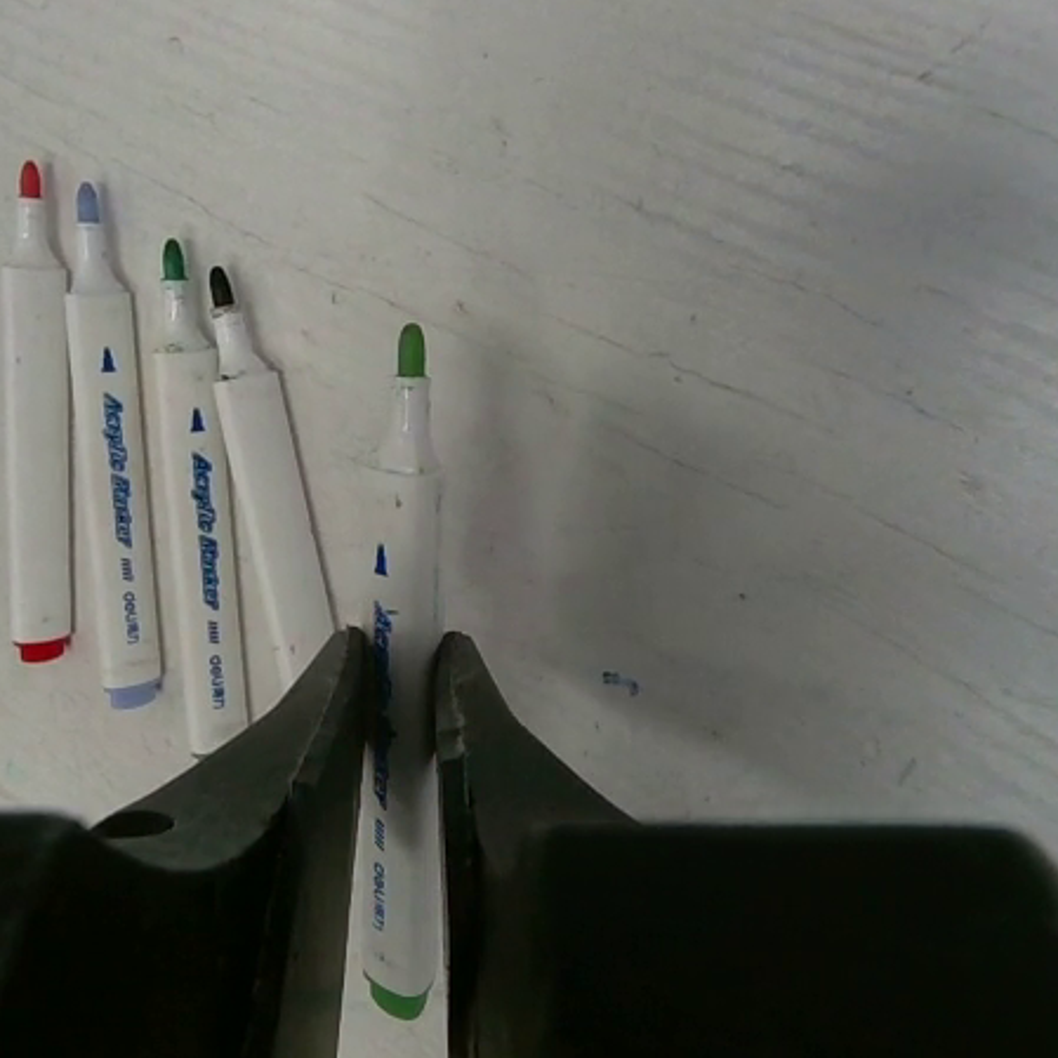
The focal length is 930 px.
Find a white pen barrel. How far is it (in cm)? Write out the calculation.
Position in the image: (250, 406)
Endpoints: (245, 535), (310, 521)
Size in the image = √((310 - 245)² + (535 - 521)²) = 66 px
Real size ≈ 1.3 cm
Distance = focal length × real size / size in the image = 930 × 1.3 / 66 = 18.3 cm
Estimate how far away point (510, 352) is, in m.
0.16
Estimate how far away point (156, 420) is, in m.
0.19
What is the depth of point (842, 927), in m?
0.03
